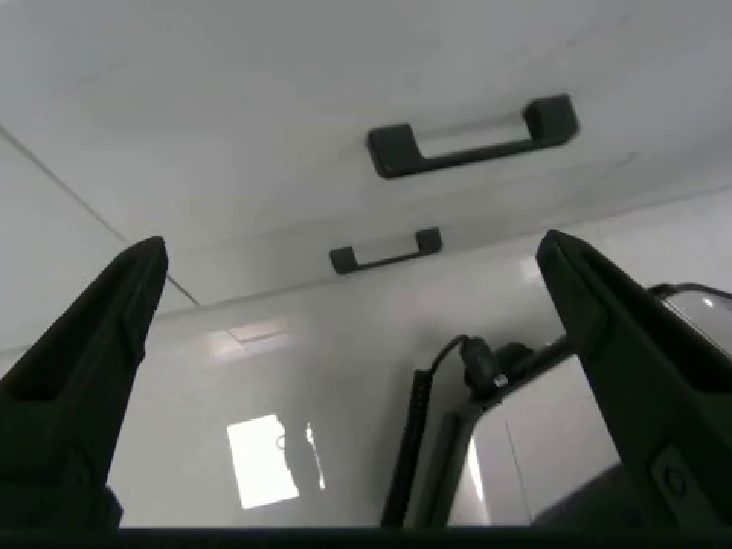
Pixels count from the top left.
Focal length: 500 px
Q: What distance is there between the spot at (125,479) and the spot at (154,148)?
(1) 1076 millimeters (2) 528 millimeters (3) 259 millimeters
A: (2)
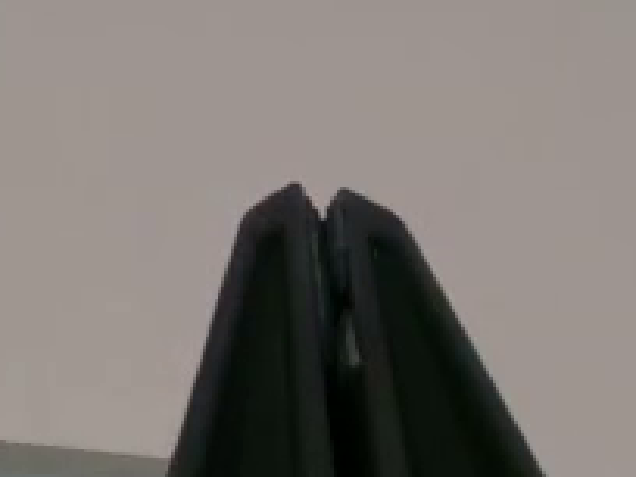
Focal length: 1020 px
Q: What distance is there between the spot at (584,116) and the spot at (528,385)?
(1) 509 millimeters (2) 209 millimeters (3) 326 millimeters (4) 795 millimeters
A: (2)
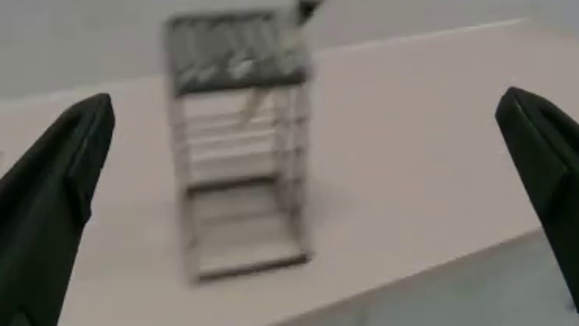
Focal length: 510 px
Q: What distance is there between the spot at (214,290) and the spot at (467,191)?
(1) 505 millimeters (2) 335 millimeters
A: (2)
